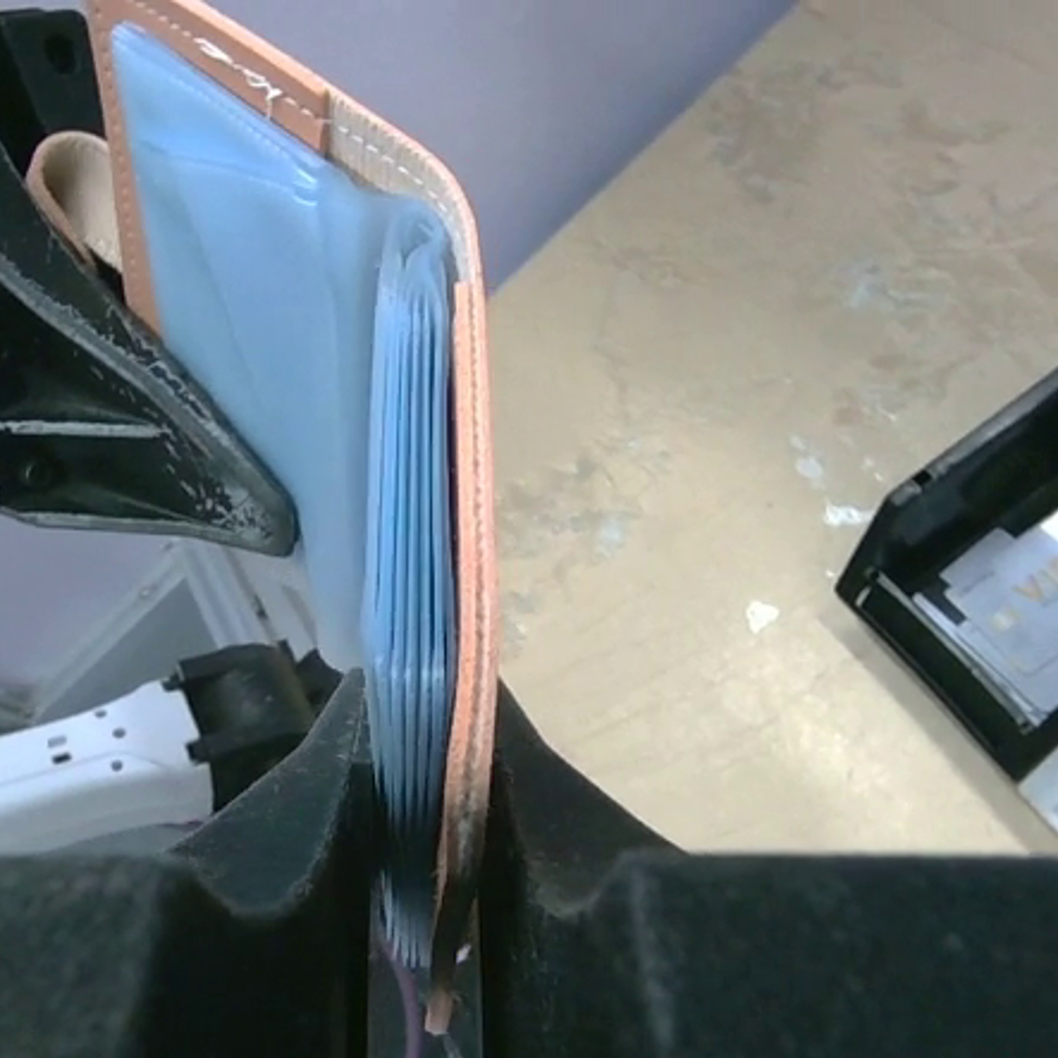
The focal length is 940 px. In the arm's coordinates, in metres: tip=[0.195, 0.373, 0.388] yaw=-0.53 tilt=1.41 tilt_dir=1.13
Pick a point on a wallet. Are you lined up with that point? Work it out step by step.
Wallet: pixel (299, 244)
Where the gripper would land, going straight down: (847, 946)
Offset right in the image ≈ 0.007 m, after correcting for the viewing angle (in raw pixels, the point is left of the landing spot)
Offset up in the image ≈ 0.051 m
Image right, in the arm's axes = (cos(yaw), sin(yaw)) = (cos(-0.53), sin(-0.53)) = (0.863, -0.506)
Image up, in the arm's axes = (-sin(yaw), cos(yaw)) = (0.506, 0.863)
Move = offset right × image right + offset up × image up = 0.007 × (0.863, -0.506) + 0.051 × (0.506, 0.863) = (0.032, 0.040) m
New position = tip + move = (0.195, 0.373) + (0.032, 0.040) = (0.227, 0.413) m
Length of the move = √(0.032² + 0.040²) = 0.051 m
Lined up (within 0.02 m)? 0.051 ≥ 0.02, so no
